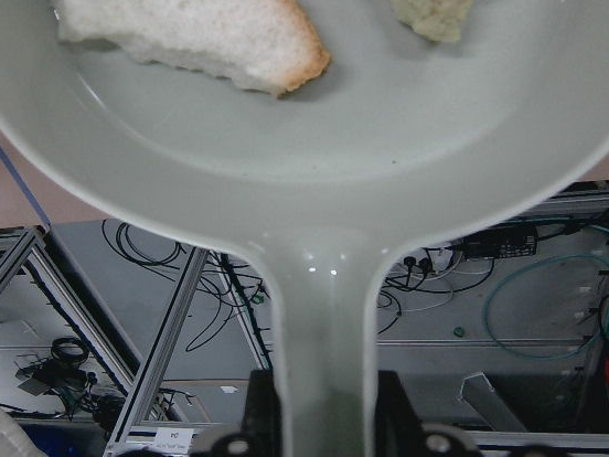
Distance of the spot at (255,137) from the lens (centimetres)?
=> 19.7 cm
From the camera's viewpoint, is the spot at (142,290) closer in than the pale dustpan @ (296,174)?
=> no
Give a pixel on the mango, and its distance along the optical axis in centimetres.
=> This photo doesn't show any mango.
